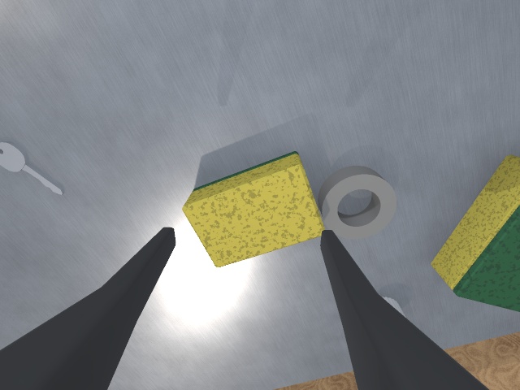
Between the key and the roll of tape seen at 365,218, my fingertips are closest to the roll of tape.
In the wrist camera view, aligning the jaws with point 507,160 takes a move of 188 millimetres to the right and 25 millimetres up.
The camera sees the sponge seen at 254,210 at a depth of 189 millimetres.
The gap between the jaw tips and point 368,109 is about 126 millimetres.
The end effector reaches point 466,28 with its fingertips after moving 135 millimetres to the right, 109 millimetres up and 72 millimetres forward.
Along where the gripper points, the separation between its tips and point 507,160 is 70 millimetres.
